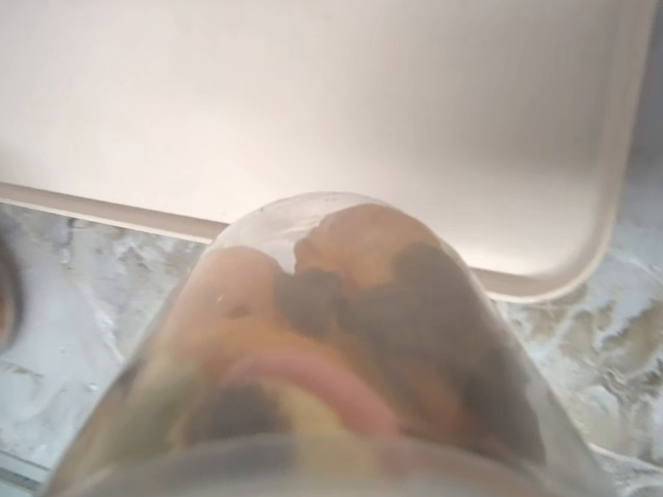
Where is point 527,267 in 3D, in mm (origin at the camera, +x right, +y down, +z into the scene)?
(87, 7, 226)

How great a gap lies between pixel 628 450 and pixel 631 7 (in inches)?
6.92

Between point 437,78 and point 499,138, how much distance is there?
1.46 inches

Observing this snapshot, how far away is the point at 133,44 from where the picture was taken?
26.7 centimetres

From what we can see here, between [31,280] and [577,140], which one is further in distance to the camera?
[31,280]

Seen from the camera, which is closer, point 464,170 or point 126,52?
point 464,170

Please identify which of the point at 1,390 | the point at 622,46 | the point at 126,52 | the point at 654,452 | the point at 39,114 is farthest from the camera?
the point at 1,390

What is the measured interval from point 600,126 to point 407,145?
80mm

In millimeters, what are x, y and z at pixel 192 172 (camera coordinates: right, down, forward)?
(-75, -39, 268)

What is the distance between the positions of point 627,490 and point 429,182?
15.6 centimetres

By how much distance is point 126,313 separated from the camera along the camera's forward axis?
0.299 m

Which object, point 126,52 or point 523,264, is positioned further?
point 126,52

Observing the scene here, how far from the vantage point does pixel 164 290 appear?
0.945 ft

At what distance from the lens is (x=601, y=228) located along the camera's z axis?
21.4cm

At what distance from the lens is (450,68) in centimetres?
22.1

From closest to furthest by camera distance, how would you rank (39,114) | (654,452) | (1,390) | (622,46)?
(622,46) < (654,452) < (39,114) < (1,390)

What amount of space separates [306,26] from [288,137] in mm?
50

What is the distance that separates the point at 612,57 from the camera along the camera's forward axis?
203 millimetres

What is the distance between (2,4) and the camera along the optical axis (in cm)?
28.8

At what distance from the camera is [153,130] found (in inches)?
10.70

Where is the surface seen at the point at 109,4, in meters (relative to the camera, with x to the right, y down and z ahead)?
(-0.121, -0.125, 0.268)

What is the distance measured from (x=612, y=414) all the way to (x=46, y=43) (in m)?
0.344

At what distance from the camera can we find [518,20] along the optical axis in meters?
0.211
